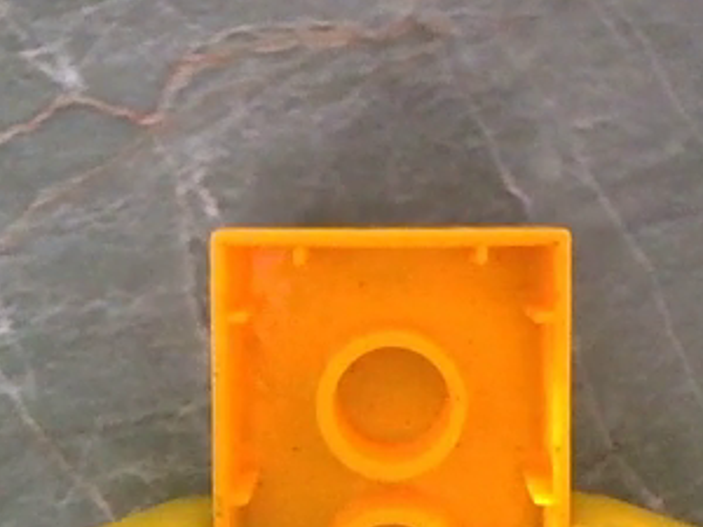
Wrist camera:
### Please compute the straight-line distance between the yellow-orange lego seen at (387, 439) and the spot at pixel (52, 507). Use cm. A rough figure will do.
4

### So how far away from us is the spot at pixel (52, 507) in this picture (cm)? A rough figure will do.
10

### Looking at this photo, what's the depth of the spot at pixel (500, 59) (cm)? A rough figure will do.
9

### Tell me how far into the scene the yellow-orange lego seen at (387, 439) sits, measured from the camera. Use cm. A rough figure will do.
9

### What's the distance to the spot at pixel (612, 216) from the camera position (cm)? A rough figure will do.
9

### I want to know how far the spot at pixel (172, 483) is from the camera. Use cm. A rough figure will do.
10

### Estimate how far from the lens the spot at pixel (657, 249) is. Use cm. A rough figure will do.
9

